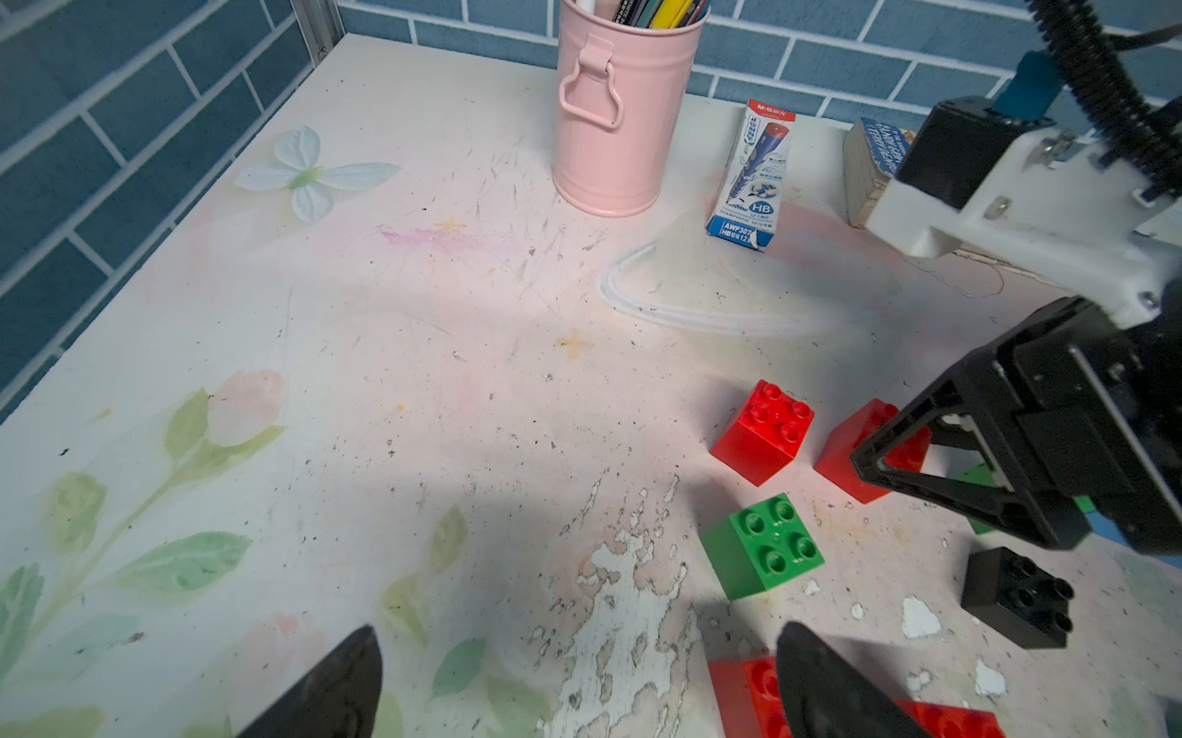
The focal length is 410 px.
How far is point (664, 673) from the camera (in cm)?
19.1
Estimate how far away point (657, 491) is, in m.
0.232
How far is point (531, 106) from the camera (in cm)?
41.1
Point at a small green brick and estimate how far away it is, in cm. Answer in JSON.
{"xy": [761, 549], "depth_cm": 18.2}
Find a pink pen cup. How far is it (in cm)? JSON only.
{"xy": [621, 65], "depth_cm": 25.4}
